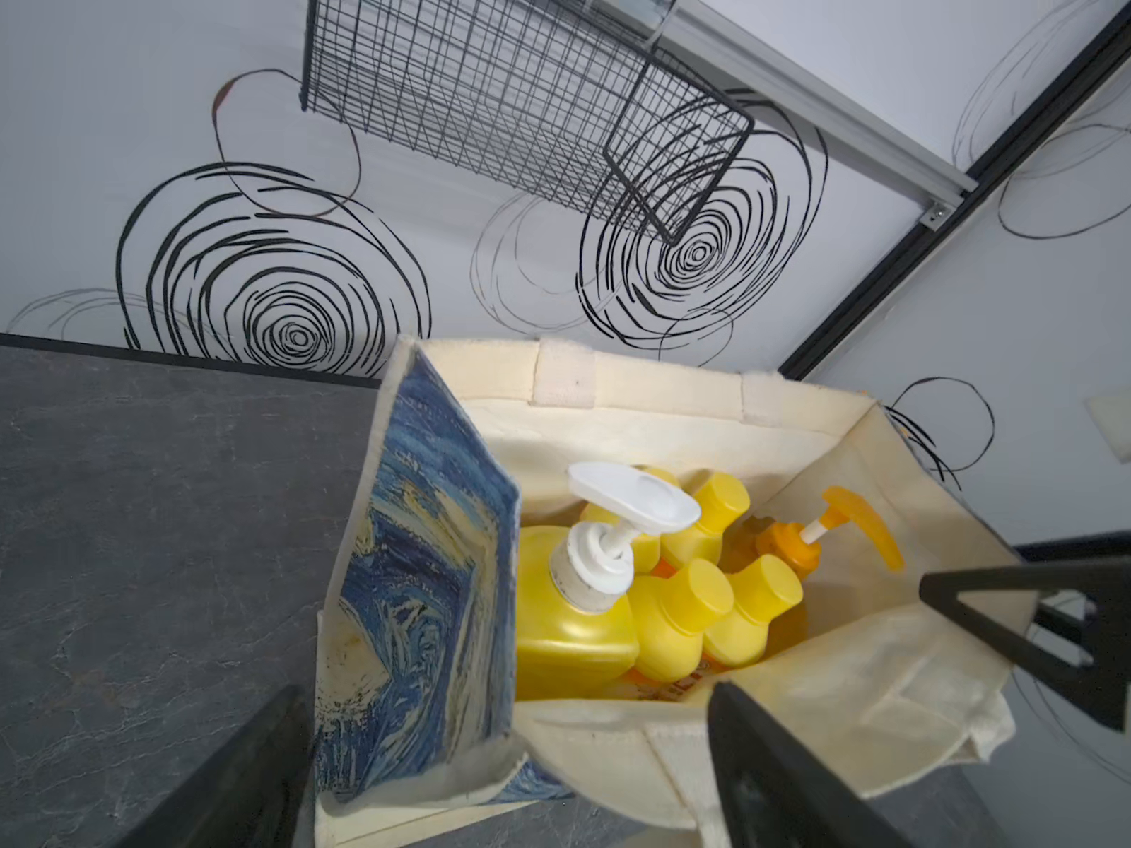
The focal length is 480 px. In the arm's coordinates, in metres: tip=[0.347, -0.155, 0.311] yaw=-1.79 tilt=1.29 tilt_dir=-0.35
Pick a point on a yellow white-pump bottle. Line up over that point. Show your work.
Yellow white-pump bottle: at (567, 623)
Spot straight below the gripper: below the image
Offset right in the image ≈ 0.068 m
Offset up in the image ≈ 0.063 m
Image right, in the arm's axes = (cos(yaw), sin(yaw)) = (cos(-1.79), sin(-1.79)) = (-0.217, -0.976)
Image up, in the arm's axes = (-sin(yaw), cos(yaw)) = (0.976, -0.217)
Move = offset right × image right + offset up × image up = 0.068 × (-0.217, -0.976) + 0.063 × (0.976, -0.217) = (0.047, -0.080) m
Target = tip + move = (0.347, -0.155) + (0.047, -0.080) = (0.394, -0.235) m
Distance to move = √(0.047² + (-0.080)²) = 0.093 m
Lined up before moving (within 0.02 m)? 0.093 ≥ 0.02, so no
